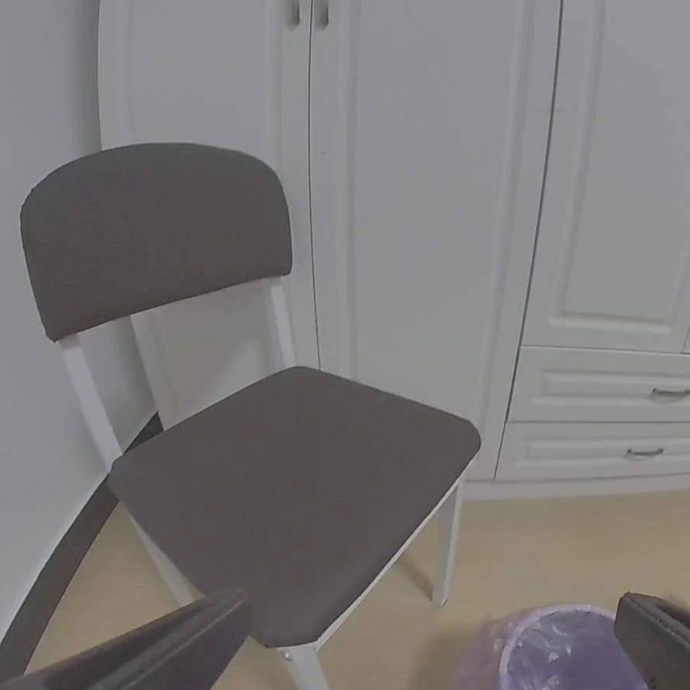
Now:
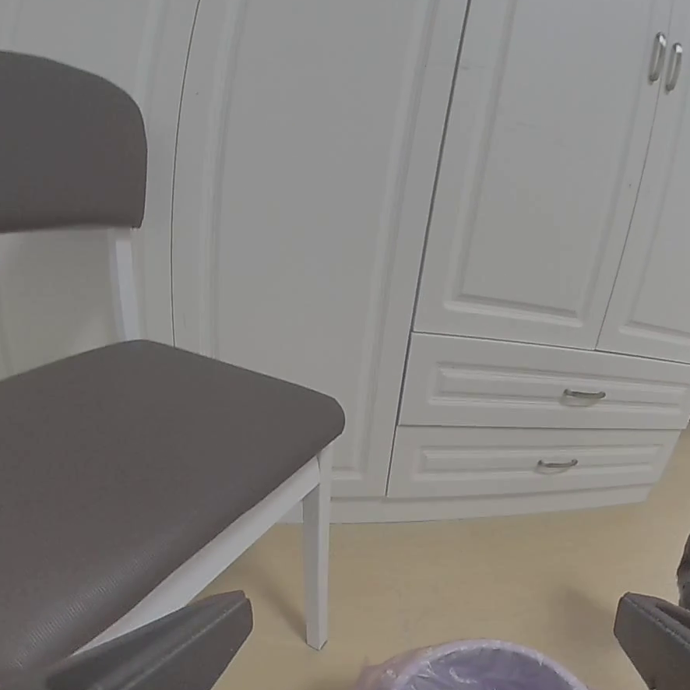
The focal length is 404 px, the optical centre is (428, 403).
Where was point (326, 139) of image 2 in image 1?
[442, 186]
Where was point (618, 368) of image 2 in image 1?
out of view
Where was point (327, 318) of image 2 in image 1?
[449, 337]
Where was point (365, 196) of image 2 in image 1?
[479, 234]
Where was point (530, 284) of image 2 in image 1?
[623, 299]
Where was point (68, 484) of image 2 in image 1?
[301, 506]
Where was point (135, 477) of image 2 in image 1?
[348, 498]
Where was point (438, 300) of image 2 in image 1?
[543, 317]
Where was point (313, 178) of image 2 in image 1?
[433, 222]
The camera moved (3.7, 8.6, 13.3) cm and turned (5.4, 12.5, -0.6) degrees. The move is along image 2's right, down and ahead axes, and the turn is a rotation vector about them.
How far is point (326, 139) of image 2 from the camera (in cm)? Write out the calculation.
In image 1: (442, 186)
Lens distortion: too large to triangulate
Depth by eye: about 52.4 cm
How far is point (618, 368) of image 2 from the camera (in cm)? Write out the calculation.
In image 1: out of view, so can't triangulate
Depth by eye: about 84.5 cm
